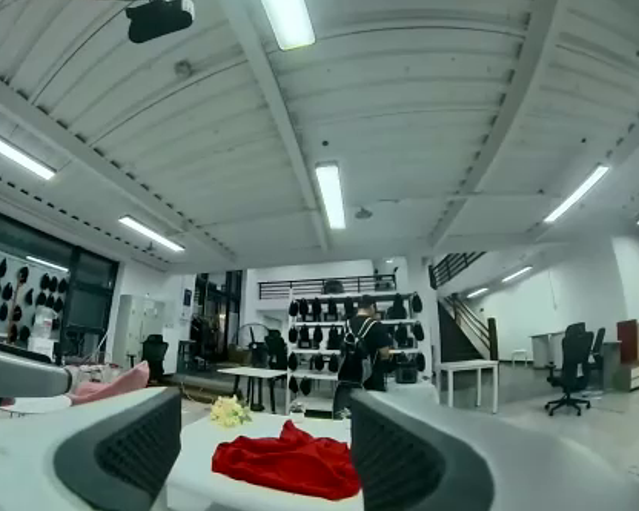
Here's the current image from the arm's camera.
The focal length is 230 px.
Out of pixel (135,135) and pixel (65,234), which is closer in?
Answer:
pixel (135,135)
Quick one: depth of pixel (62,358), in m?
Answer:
2.09 m
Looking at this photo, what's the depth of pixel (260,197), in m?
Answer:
2.84 m
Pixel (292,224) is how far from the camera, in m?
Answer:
3.57 m
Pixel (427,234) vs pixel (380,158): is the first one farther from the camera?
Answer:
yes
